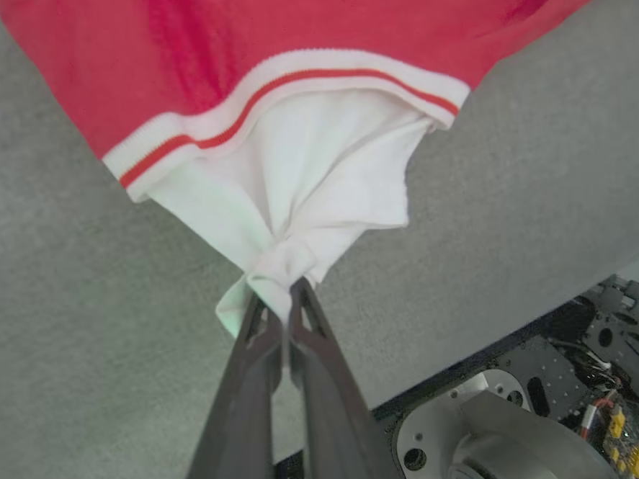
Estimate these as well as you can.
Which of these two is further from the camera: the spot at (214, 181), the spot at (617, 264)? The spot at (617, 264).
Which of these two is further from the camera: the spot at (279, 87), the spot at (431, 12)? The spot at (431, 12).
Give me the range from the camera to the spot at (15, 359). Approximately 5.4 inches.
distance from camera to the spot at (320, 52)? Approximately 5.5 inches.
Depth of the spot at (112, 211) from the viewer? Approximately 5.5 inches.
